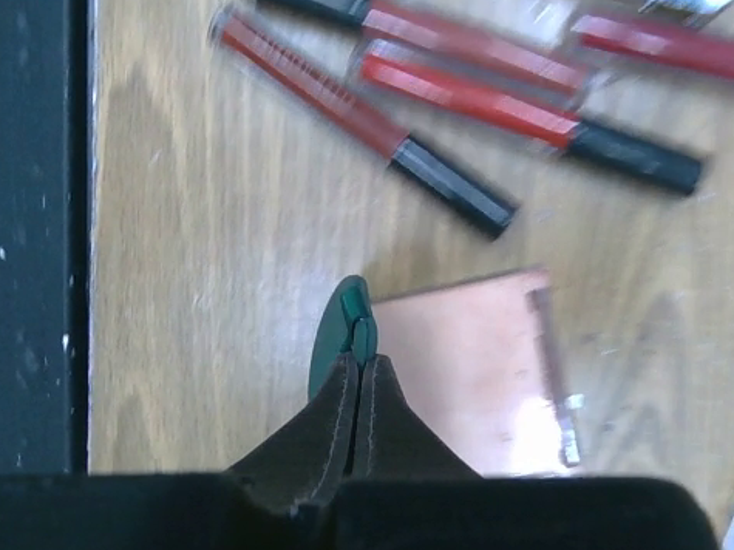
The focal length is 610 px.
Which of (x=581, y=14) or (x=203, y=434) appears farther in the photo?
(x=203, y=434)

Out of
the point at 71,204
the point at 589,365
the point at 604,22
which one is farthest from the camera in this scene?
the point at 71,204

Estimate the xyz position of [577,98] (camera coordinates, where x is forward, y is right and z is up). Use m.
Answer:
(0.170, 0.060, 0.050)

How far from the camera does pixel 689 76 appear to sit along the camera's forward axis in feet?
0.559

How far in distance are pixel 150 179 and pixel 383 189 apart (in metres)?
0.076

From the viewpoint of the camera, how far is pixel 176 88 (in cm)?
19.4

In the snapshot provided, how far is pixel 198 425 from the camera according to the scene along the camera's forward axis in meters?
0.208

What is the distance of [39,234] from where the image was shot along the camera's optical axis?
8.24 inches

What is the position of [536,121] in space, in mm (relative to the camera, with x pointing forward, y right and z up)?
(169, 48, 43)

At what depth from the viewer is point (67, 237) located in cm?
20.9

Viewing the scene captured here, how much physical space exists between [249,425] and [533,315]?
101 mm

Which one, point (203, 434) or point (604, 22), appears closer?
point (604, 22)

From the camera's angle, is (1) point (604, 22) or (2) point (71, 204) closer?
(1) point (604, 22)

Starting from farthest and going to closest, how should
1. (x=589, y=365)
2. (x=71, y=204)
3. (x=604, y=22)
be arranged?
(x=71, y=204), (x=589, y=365), (x=604, y=22)

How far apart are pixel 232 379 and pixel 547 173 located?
121mm

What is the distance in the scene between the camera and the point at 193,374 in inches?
8.11

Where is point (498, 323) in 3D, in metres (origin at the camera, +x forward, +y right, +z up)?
(0.178, 0.039, -0.014)

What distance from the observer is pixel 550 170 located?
18.0 cm

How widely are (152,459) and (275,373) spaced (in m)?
0.057

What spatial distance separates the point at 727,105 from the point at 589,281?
0.063 m

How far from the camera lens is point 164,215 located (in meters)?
0.200

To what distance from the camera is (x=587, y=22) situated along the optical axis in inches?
6.54

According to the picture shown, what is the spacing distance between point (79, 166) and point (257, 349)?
0.086m
